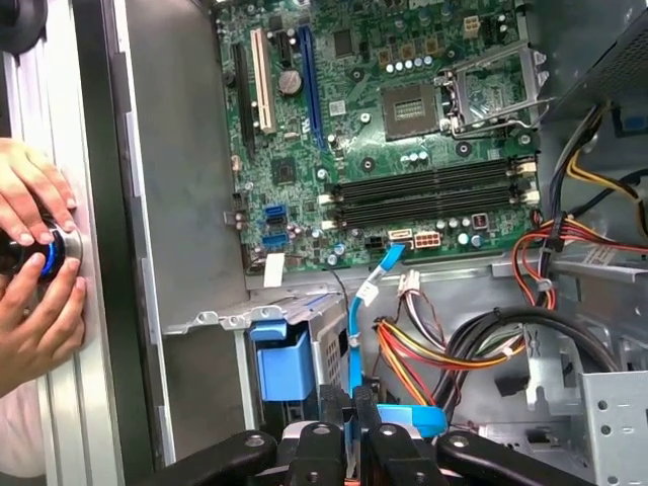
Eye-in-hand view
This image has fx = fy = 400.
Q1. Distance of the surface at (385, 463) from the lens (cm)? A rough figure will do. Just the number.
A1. 9

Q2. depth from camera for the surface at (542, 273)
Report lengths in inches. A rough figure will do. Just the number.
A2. 11

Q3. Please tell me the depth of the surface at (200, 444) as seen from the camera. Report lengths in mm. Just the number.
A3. 260

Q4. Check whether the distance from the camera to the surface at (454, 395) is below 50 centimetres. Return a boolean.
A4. true

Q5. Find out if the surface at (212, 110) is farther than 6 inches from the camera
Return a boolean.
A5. true

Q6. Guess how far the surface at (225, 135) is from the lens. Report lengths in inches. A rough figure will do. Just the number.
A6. 14

